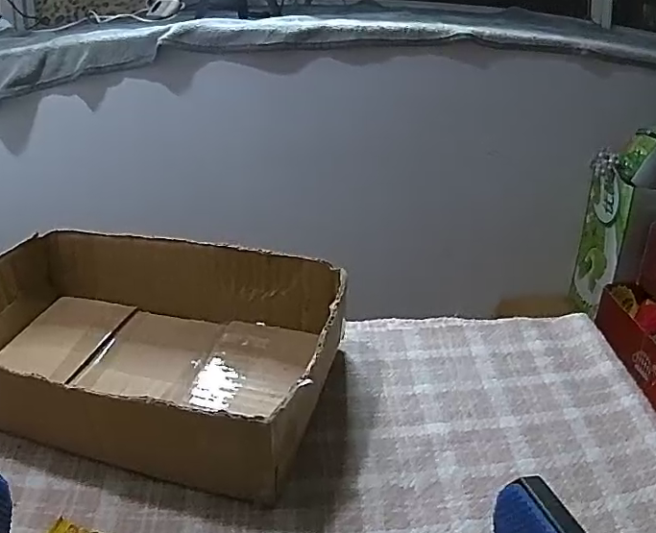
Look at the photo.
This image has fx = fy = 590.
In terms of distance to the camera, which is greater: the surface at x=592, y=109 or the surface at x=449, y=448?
The surface at x=592, y=109.

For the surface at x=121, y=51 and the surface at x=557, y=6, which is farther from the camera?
The surface at x=557, y=6.

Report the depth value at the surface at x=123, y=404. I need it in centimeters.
27.1 cm.

